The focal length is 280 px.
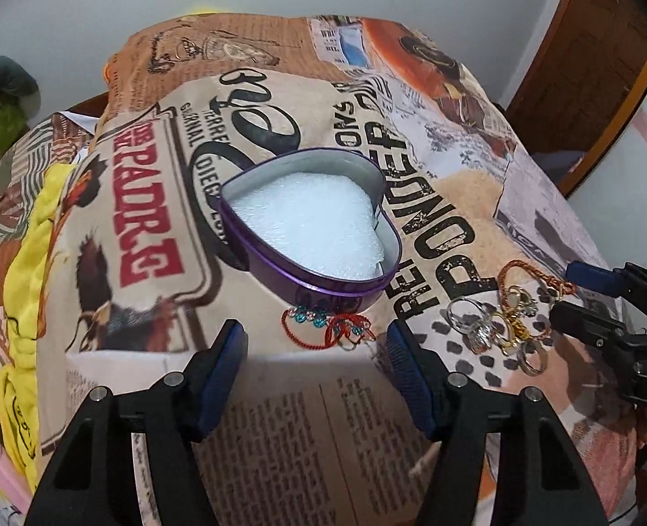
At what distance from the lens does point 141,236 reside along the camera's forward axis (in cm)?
13.5

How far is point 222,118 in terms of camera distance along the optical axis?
0.190 metres

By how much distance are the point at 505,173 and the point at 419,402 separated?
0.311 meters

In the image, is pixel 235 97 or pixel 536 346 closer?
pixel 536 346

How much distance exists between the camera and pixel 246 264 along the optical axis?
0.485 ft

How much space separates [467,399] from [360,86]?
30.9cm

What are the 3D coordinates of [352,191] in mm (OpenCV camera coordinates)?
(18, -45, 169)

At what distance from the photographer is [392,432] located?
0.337 feet

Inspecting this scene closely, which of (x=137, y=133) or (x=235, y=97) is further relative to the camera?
(x=235, y=97)

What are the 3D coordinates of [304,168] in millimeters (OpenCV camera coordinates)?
(-12, -60, 169)

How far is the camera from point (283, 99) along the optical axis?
0.247m

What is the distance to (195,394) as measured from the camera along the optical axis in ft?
0.226

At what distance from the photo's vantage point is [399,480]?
8.4cm

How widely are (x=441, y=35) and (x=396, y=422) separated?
5.870 feet

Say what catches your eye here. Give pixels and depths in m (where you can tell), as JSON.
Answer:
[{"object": "red beaded bracelet", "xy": [332, 326]}, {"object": "purple heart-shaped tin", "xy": [315, 253], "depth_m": 0.138}]

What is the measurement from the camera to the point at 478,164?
0.216 m

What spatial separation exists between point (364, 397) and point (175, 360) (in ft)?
0.294

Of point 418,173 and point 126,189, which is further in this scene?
point 418,173
